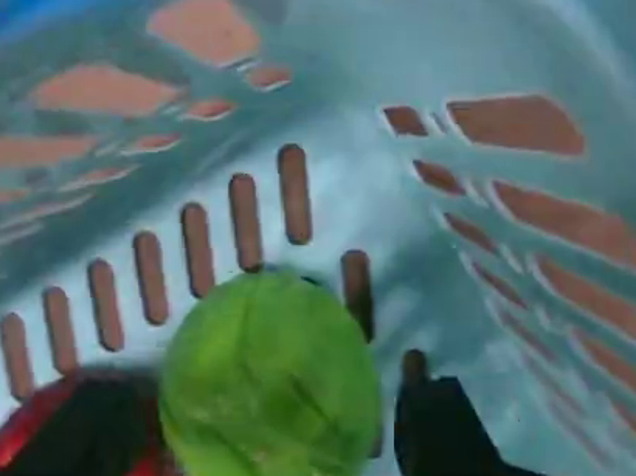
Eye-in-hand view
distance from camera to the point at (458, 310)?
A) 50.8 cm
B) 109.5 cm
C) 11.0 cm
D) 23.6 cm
D) 23.6 cm
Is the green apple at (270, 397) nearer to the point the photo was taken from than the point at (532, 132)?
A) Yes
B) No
B) No
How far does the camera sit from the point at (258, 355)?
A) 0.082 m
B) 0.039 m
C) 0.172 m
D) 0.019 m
C) 0.172 m
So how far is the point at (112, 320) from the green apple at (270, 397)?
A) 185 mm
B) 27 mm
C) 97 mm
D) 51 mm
C) 97 mm
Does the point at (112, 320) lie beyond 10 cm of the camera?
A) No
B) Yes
B) Yes
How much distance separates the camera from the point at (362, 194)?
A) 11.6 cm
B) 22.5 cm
B) 22.5 cm
